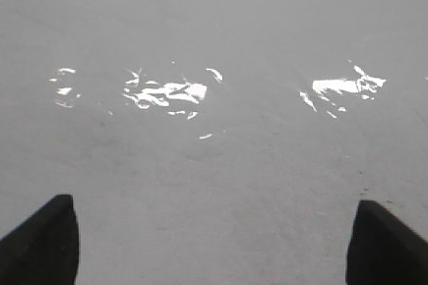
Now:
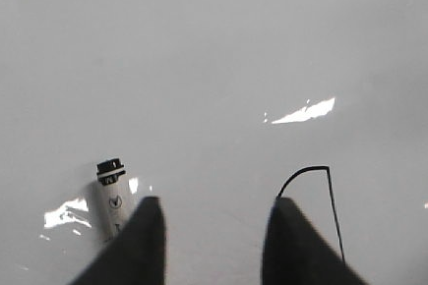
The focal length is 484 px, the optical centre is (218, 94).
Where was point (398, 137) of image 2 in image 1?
out of view
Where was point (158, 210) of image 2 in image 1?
on the gripper
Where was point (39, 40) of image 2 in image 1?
out of view
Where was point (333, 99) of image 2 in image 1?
out of view
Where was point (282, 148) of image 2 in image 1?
out of view
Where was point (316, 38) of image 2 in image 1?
out of view
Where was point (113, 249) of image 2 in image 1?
on the gripper
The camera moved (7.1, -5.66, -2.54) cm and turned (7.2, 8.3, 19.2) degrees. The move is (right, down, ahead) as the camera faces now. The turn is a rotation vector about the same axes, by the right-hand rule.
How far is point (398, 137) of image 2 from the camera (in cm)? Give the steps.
In image 1: out of view, so can't triangulate
Estimated depth ~ 39.3 cm
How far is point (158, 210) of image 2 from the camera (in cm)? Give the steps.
In image 1: it moves with the camera, so can't triangulate
Estimated depth ~ 10.5 cm
